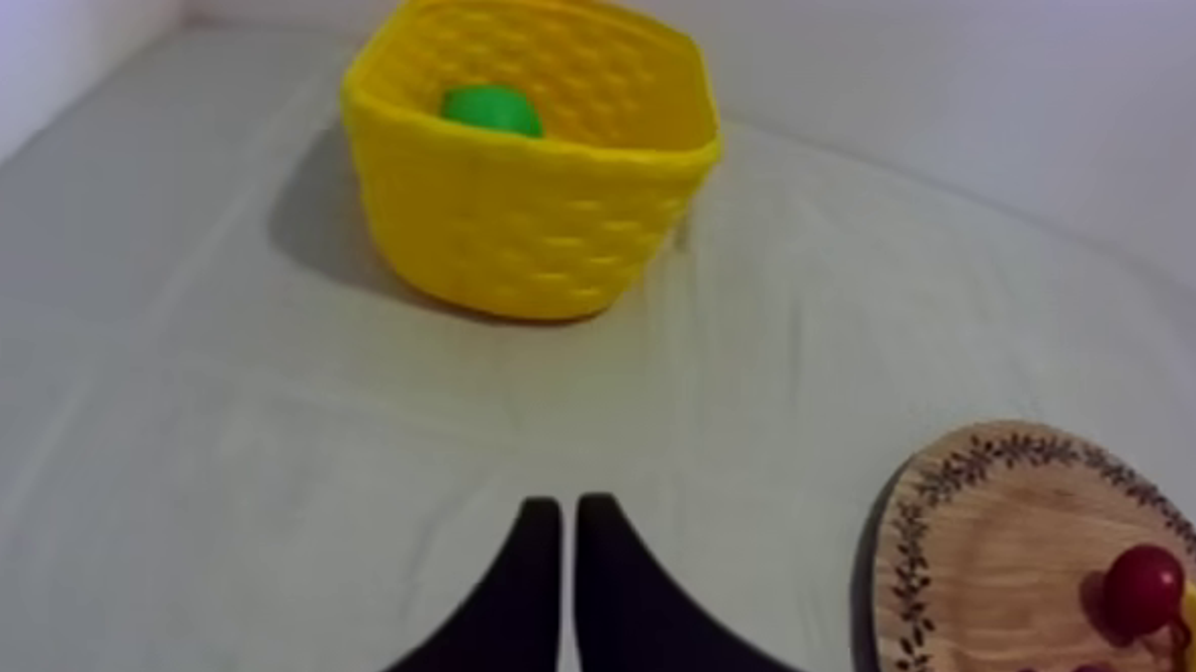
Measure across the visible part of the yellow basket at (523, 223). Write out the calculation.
Physical size ≈ 17.5 cm
Edges: (355, 159), (715, 159)
Size in the image = 715 - 355 = 360 px
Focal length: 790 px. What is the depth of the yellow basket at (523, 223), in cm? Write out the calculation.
Depth = focal length · physical size / size in the image = 790 · 17.5 / 360 = 38.4 cm
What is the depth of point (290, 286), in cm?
41.4
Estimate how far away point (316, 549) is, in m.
0.310
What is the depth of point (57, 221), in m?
0.418
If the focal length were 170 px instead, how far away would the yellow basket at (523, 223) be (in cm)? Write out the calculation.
Depth = focal length · physical size / size in the image = 170 · 17.5 / 360 = 8.3 cm
